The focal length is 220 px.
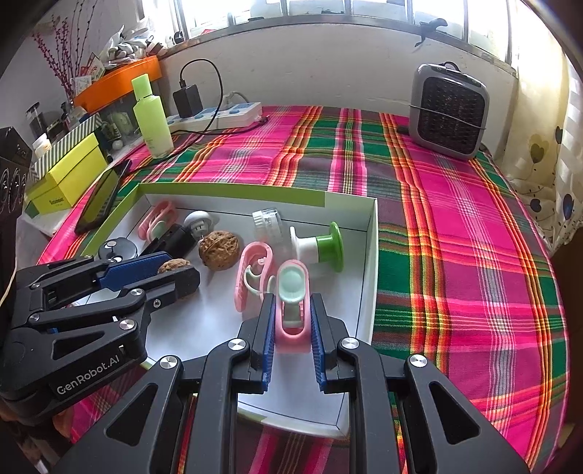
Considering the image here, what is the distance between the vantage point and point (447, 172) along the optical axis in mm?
230

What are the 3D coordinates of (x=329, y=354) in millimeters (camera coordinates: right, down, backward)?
(15, 40, -74)

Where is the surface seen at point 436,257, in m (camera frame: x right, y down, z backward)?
(0.118, 0.011, -0.153)

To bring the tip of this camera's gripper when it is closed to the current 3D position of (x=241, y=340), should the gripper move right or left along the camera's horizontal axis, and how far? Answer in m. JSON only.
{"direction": "left", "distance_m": 0.020}

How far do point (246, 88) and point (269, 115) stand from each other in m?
0.183

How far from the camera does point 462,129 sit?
0.209m

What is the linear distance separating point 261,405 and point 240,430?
2.2 cm

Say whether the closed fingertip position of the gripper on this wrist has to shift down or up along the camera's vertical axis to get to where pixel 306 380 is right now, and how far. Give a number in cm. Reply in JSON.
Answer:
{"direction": "down", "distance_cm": 4.1}

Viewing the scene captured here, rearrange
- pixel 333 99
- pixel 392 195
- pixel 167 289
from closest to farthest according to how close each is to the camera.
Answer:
pixel 167 289 < pixel 392 195 < pixel 333 99

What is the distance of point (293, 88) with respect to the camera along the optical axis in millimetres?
444

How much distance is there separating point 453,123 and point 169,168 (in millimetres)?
412

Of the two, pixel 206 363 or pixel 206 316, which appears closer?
pixel 206 363

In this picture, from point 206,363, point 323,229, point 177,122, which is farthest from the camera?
point 177,122

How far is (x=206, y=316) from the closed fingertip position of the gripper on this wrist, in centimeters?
6.1

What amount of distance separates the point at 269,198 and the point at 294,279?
3.21 inches

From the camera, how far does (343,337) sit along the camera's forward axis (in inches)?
3.34

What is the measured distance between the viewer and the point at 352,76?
386 millimetres

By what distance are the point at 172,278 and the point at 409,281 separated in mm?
159

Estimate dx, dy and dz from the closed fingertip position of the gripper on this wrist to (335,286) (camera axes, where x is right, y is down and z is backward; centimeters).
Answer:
(3.0, -0.8, -1.9)

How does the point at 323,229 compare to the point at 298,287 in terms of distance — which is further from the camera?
the point at 323,229

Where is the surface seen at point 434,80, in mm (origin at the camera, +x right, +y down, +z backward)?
(188, -214, -186)

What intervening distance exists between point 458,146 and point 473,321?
0.252m

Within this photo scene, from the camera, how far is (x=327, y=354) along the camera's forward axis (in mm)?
73

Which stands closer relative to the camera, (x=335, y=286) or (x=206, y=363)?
(x=206, y=363)

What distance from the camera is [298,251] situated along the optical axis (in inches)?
5.33

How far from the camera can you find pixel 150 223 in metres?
0.188

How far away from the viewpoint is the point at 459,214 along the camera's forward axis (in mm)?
182
